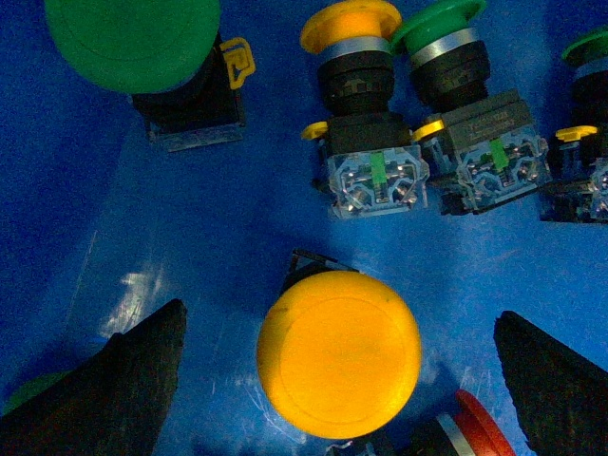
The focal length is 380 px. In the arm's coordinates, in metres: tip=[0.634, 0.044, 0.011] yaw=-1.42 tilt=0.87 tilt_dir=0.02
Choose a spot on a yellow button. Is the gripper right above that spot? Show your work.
Yellow button: at (339, 354)
Spot straight below the gripper: (335, 312)
Error right in the picture ≈ -0.004 m
Error up in the picture ≈ -0.012 m
Picture right, in the arm's axes = (cos(yaw), sin(yaw)) = (cos(-1.42), sin(-1.42)) = (0.150, -0.989)
Picture up, in the arm's axes = (-sin(yaw), cos(yaw)) = (0.989, 0.150)
Move = error right * picture right + error up * picture up = -0.004 * (0.150, -0.989) + (-0.012) * (0.989, 0.150) = (-0.012, 0.002) m
Goal = tip + move = (0.634, 0.044) + (-0.012, 0.002) = (0.622, 0.046) m
Distance to move = sqrt((-0.012)^2 + 0.002^2) = 0.012 m
Lined up (within 0.02 m)? 0.012 < 0.02, so yes
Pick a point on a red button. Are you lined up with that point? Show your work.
Red button: at (465, 428)
Spot straight below the gripper: (335, 312)
Error right in the picture ≈ 0.060 m
Error up in the picture ≈ -0.035 m
Picture right, in the arm's axes = (cos(yaw), sin(yaw)) = (cos(-1.42), sin(-1.42)) = (0.150, -0.989)
Picture up, in the arm's axes = (-sin(yaw), cos(yaw)) = (0.989, 0.150)
Move = error right * picture right + error up * picture up = 0.060 * (0.150, -0.989) + (-0.035) * (0.989, 0.150) = (-0.026, -0.065) m
Goal = tip + move = (0.634, 0.044) + (-0.026, -0.065) = (0.608, -0.021) m
Distance to move = sqrt((-0.026)^2 + (-0.065)^2) = 0.070 m
Lined up (within 0.02 m)? 0.070 >= 0.02, so no
